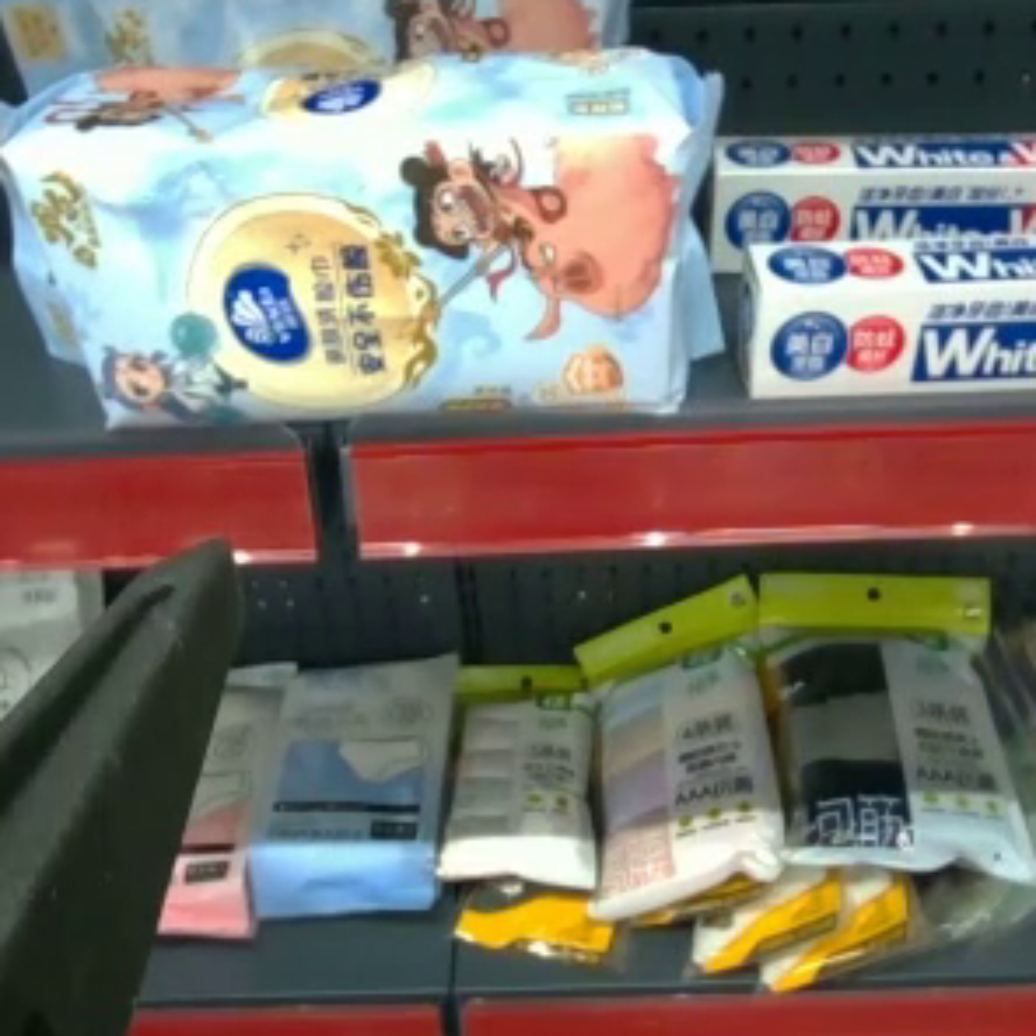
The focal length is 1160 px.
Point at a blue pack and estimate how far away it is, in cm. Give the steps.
Location: (397, 236)
Opposite edges: (357, 76), (368, 412)
Size in the image = sqrt((368 - 357)**2 + (412 - 76)**2) = 336 px
Real size ~ 10.5 cm
Distance = focal length * real size / size in the image = 1160 * 10.5 / 336 = 36.2 cm
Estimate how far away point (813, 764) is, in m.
0.705
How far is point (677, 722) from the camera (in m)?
0.773
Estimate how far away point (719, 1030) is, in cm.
70.9
